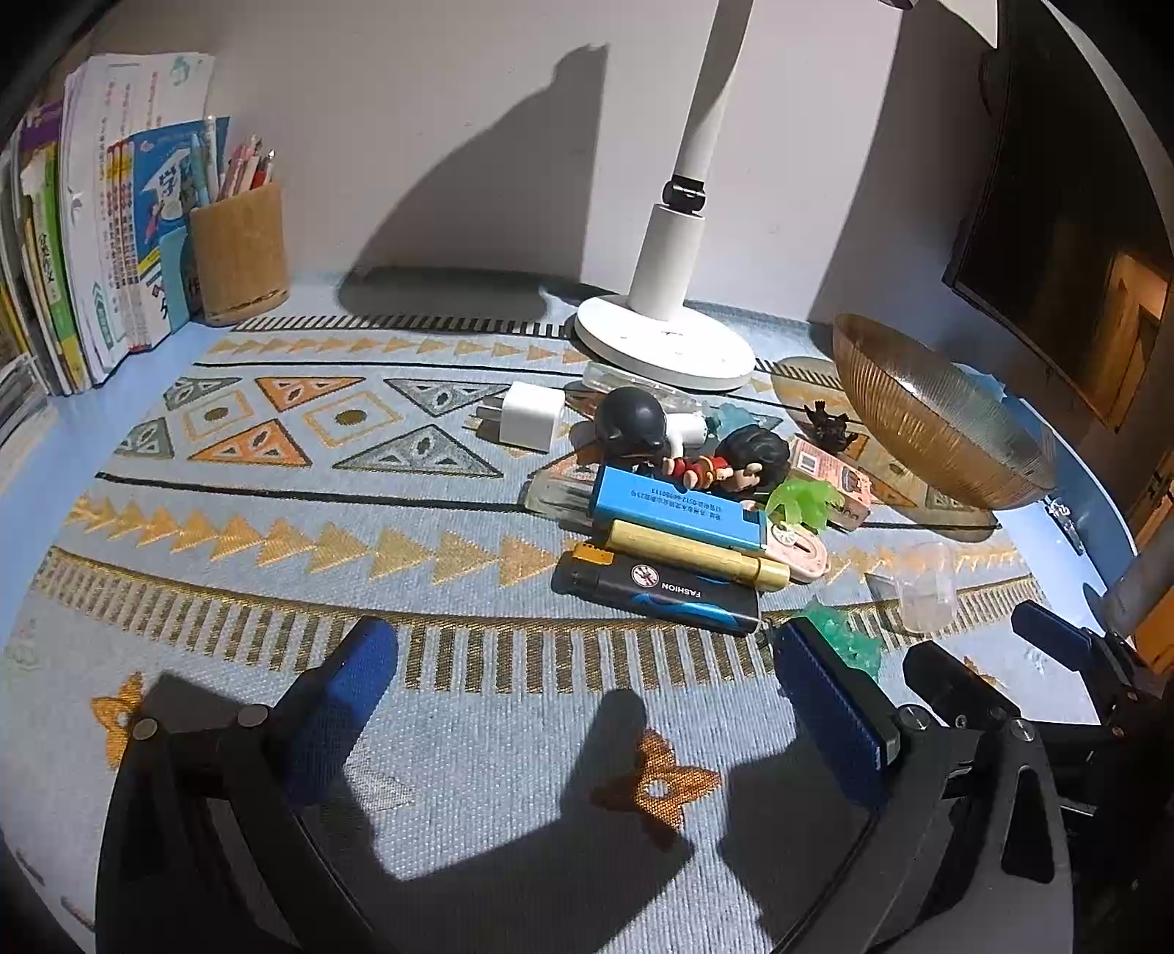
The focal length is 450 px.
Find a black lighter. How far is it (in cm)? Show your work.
Location: (661, 591)
Opposite edges: (650, 618), (664, 567)
Apparent size = sqrt((664 - 650)**2 + (618 - 567)**2) = 53 px
Actual size ~ 2.1 cm
Depth = focal length * actual size / apparent size = 450 * 2.1 / 53 = 17.8 cm
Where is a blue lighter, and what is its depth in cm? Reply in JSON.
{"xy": [679, 508], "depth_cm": 19.1}
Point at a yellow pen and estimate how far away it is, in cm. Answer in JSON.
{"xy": [698, 552], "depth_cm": 17.7}
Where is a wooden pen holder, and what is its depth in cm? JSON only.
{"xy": [239, 254], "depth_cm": 26.9}
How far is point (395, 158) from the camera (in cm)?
31.0
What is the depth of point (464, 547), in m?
0.18
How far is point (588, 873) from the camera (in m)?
0.10
